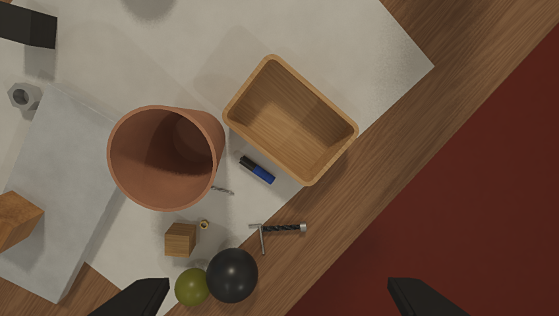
(1) i need the depth for the battery at column 257, row 170
Answer in a sentence.
Solution: The z-distance from the camera to the battery at column 257, row 170 is 33.1 cm.
(2) i need the depth for the cup at column 165, row 156
Answer in a sentence.
Solution: The z-distance from the camera to the cup at column 165, row 156 is 31.1 cm.
(3) i need the depth for the bolt at column 287, row 227
Answer in a sentence.
Solution: The z-distance from the camera to the bolt at column 287, row 227 is 35.0 cm.
